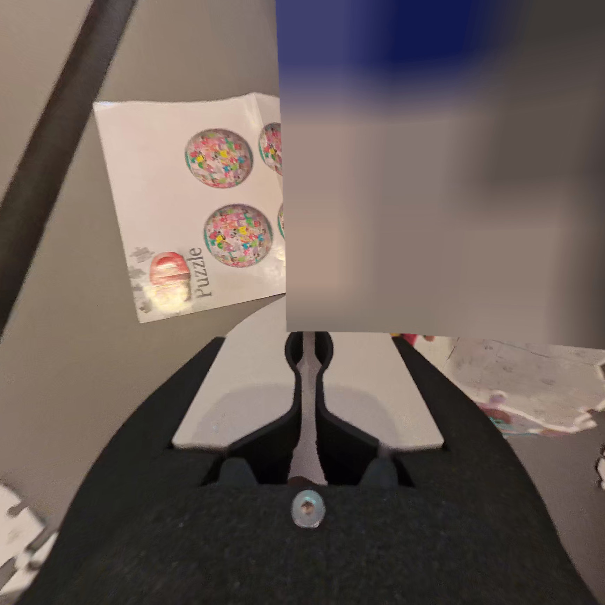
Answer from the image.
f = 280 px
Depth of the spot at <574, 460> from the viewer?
22.5 cm
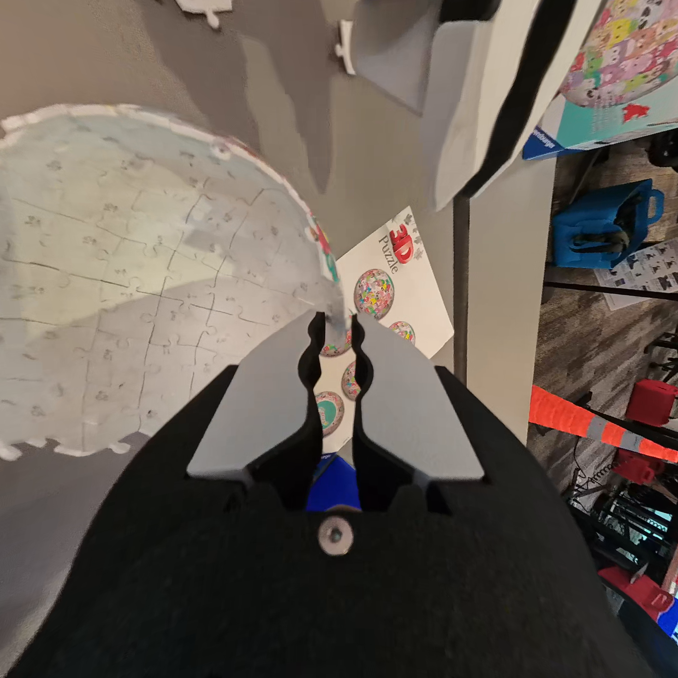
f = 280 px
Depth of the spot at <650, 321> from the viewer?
284.5 cm
